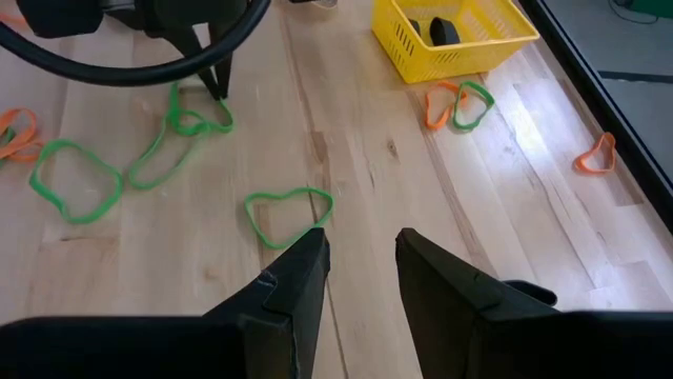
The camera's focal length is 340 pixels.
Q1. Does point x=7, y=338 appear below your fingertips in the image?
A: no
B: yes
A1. B

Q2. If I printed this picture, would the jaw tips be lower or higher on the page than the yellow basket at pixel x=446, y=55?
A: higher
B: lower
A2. B

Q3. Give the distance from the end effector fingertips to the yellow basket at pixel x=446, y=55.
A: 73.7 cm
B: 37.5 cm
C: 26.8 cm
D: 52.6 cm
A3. C

